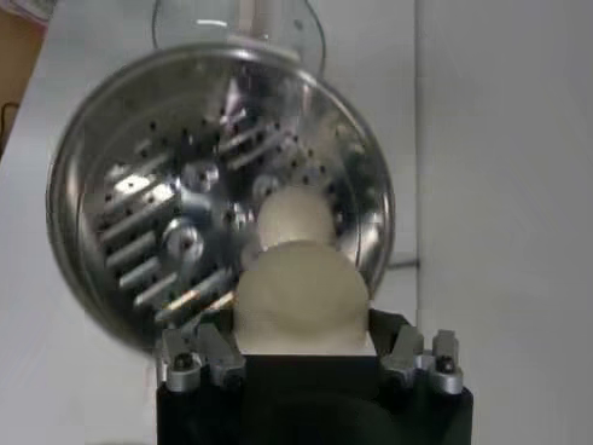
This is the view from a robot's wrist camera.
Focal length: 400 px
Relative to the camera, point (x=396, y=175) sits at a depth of 64.6 centimeters.
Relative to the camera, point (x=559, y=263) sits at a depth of 37.6 centimeters.
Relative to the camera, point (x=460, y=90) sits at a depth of 58.8 centimeters.
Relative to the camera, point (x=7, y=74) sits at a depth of 124.3 centimeters.
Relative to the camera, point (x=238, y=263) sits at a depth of 39.6 centimeters.
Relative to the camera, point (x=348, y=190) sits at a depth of 42.6 centimeters.
